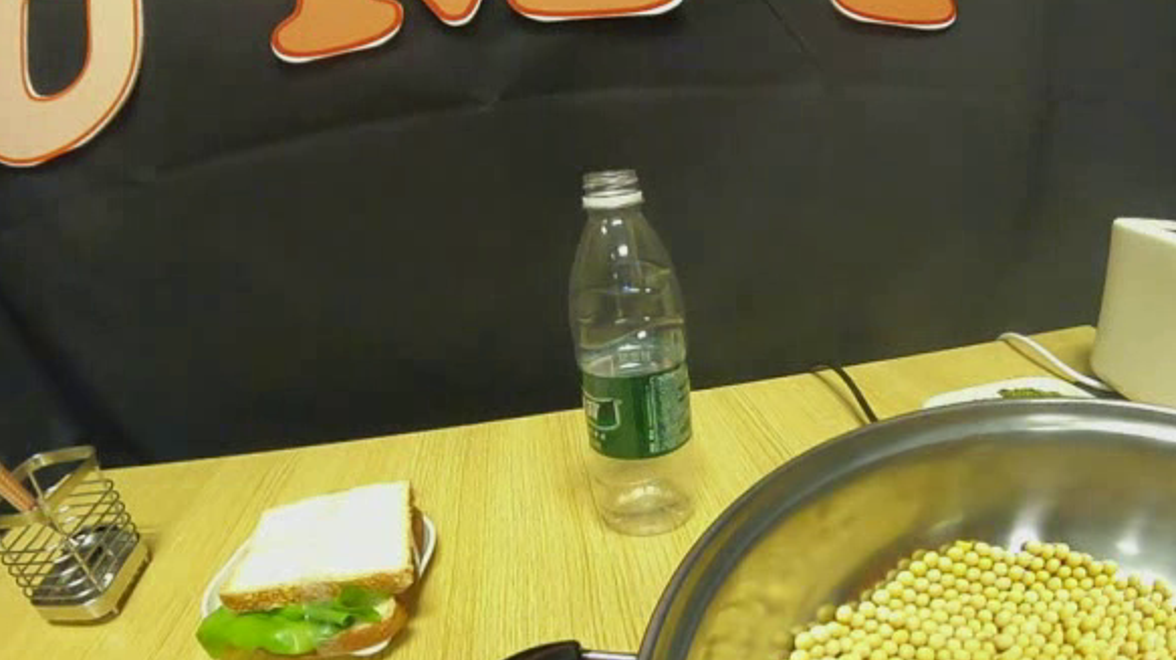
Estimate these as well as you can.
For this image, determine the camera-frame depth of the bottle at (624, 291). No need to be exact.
The depth is 30 cm.
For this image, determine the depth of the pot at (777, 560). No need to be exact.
The depth is 17 cm.
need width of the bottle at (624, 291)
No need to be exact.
The bottle at (624, 291): about 5 cm.
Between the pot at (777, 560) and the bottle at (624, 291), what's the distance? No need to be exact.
Approximately 17 cm.
